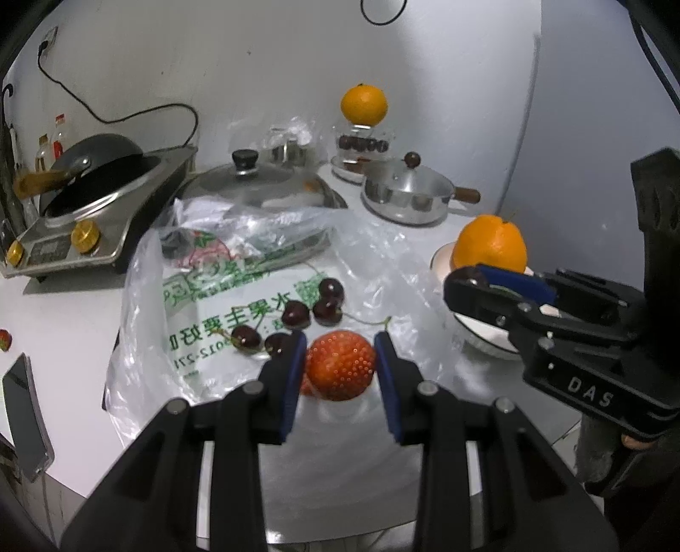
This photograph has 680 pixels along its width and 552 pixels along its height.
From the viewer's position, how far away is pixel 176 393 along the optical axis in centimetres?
13.8

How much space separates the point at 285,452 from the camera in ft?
0.501

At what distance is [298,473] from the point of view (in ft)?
0.464

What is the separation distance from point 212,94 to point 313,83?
247 millimetres

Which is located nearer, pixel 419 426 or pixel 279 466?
pixel 419 426

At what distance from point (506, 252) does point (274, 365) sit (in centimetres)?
25.7

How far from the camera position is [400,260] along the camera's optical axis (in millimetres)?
246

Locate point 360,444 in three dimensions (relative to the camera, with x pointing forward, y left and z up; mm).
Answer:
(163, -16, -126)

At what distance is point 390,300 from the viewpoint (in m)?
0.240

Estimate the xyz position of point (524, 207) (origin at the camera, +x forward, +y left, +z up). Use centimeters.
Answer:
(49.0, -43.9, 16.0)

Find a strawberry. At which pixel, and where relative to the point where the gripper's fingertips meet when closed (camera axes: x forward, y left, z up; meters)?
(340, 370), offset (-0.034, -0.001, -0.003)

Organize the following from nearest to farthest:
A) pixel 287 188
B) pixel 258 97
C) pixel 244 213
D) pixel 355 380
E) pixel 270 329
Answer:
pixel 355 380, pixel 270 329, pixel 244 213, pixel 287 188, pixel 258 97

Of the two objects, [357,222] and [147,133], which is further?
[147,133]

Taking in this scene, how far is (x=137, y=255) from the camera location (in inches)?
6.94

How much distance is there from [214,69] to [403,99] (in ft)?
1.564

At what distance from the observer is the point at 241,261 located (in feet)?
0.895

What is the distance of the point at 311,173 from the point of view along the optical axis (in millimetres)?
408

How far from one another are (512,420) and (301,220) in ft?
0.805
